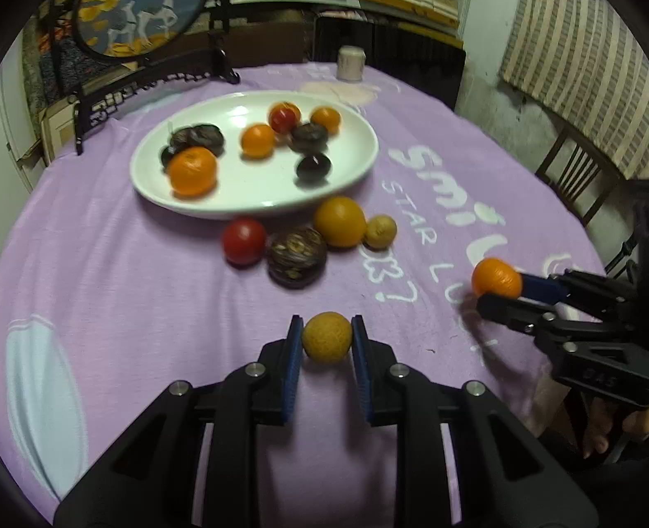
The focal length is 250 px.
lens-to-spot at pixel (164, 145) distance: 22.3 cm.
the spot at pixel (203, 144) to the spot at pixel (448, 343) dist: 26.9 cm.
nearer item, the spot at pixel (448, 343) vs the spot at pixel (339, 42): The spot at pixel (448, 343).
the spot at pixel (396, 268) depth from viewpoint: 18.0 cm.
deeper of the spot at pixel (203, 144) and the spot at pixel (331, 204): The spot at pixel (203, 144).
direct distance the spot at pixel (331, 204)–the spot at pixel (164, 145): 21.7 cm.
